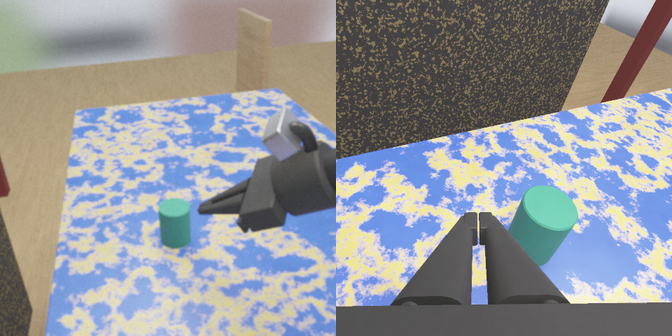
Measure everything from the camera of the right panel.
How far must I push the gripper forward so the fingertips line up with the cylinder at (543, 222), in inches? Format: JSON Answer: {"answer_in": 3.2}
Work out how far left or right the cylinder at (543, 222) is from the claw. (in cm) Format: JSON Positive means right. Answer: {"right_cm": 5.6}
